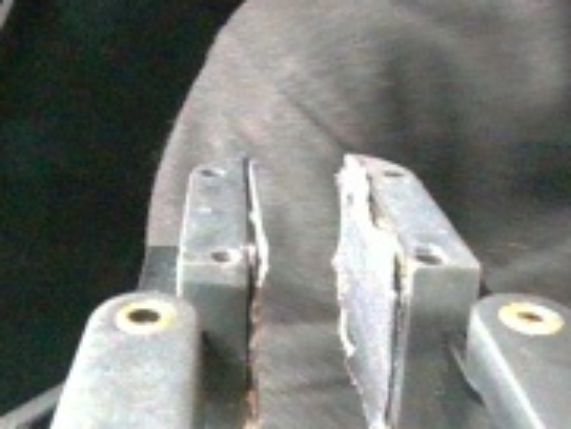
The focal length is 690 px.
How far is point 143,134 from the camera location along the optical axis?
114.9 centimetres

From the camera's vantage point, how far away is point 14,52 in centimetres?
103.6

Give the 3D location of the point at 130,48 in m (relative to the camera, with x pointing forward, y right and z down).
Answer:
(1.100, -0.256, -0.273)

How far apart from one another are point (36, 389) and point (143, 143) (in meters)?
0.49

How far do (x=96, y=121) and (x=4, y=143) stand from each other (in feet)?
0.49

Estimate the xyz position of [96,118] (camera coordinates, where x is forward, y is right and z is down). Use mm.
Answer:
(1114, -316, -160)

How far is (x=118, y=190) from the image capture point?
3.820ft

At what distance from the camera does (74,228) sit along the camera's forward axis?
115.6 centimetres

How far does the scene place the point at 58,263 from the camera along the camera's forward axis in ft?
3.83

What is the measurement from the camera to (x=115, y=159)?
114.6 cm

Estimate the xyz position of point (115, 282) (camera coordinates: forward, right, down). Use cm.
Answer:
(121.3, -30.5, 12.0)

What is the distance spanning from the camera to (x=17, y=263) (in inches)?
44.96

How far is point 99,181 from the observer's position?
1.15 metres

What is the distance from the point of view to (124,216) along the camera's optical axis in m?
1.18
